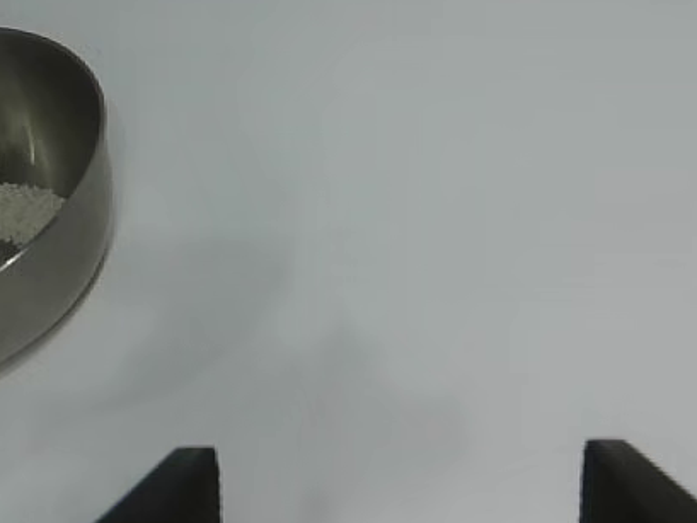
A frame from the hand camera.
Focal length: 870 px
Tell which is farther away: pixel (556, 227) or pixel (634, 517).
pixel (556, 227)
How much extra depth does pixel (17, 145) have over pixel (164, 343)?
3.0 inches
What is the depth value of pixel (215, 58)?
20.1 inches
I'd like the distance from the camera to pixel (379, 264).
15.2 inches
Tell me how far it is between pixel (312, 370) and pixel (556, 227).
5.1 inches
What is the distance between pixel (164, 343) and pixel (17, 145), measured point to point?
5.8 inches
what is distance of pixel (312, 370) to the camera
13.7 inches
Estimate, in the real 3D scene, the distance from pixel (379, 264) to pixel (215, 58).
7.6 inches
